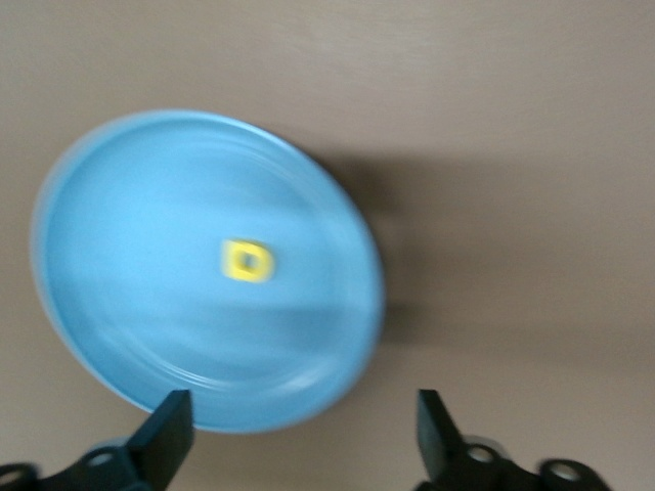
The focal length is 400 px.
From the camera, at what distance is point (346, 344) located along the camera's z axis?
239mm

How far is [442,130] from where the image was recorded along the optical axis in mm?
207

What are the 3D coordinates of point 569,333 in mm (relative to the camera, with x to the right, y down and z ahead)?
(146, 52, 241)

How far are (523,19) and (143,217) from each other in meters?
0.23

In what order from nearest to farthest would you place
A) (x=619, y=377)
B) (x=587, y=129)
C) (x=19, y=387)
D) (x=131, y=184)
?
(x=587, y=129) → (x=131, y=184) → (x=619, y=377) → (x=19, y=387)

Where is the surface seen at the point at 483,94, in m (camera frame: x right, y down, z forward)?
(0.077, -0.079, 0.199)

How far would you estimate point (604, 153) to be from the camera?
204 millimetres

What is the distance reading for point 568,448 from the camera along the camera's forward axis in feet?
0.89

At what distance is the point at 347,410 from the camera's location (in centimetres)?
27.8

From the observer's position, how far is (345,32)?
19.6 centimetres

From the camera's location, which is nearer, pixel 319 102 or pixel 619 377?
pixel 319 102

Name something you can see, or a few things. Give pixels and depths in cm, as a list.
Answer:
- blue plate (123, 307): 25.2 cm

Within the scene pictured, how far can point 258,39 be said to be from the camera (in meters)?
0.20

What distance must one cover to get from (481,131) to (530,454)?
22.7cm

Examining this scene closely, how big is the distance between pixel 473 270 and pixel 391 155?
0.08 meters

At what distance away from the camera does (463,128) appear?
20.6 centimetres

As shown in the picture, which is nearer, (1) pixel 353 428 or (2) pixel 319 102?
(2) pixel 319 102

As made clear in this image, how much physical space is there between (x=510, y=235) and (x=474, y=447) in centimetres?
14.5
